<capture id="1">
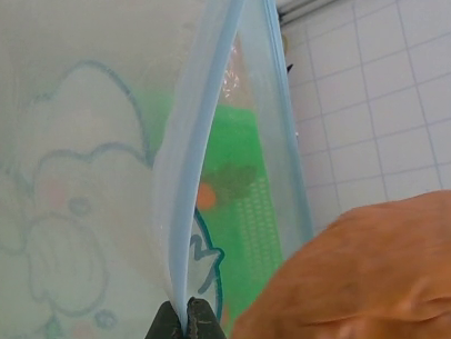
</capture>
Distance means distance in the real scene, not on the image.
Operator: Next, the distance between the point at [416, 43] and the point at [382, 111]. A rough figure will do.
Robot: about 5 inches
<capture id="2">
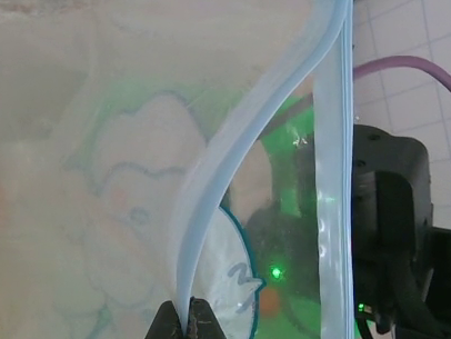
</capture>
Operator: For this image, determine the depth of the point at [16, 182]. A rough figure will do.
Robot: about 12 inches
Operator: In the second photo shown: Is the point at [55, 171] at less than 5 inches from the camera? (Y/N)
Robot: N
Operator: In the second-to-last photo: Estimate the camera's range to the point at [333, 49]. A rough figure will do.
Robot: about 35 inches
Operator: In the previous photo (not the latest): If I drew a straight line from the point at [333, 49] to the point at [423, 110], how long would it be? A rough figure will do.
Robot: about 8 inches
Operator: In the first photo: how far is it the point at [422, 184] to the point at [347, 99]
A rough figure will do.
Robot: about 8 inches
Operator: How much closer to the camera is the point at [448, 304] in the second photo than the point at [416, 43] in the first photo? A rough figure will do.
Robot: 22 inches
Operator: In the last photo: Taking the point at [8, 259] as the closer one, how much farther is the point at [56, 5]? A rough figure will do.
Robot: about 5 inches
